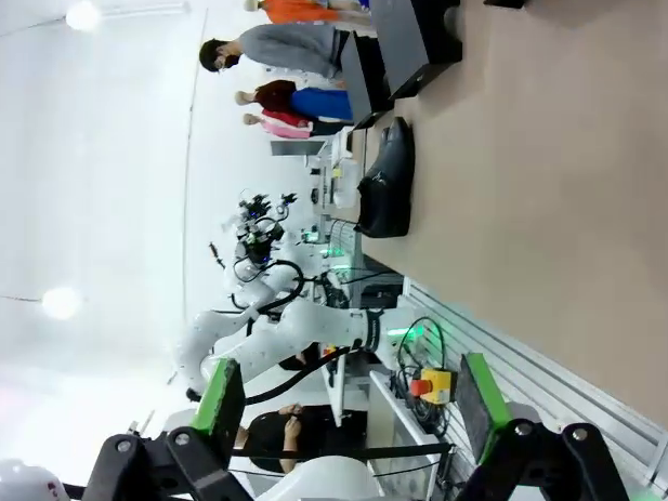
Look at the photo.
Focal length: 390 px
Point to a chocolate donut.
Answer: not in this picture
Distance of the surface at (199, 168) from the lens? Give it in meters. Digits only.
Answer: 5.09
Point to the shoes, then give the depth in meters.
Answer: (389, 185), 0.81 meters
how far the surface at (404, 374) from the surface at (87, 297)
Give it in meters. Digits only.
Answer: 5.04
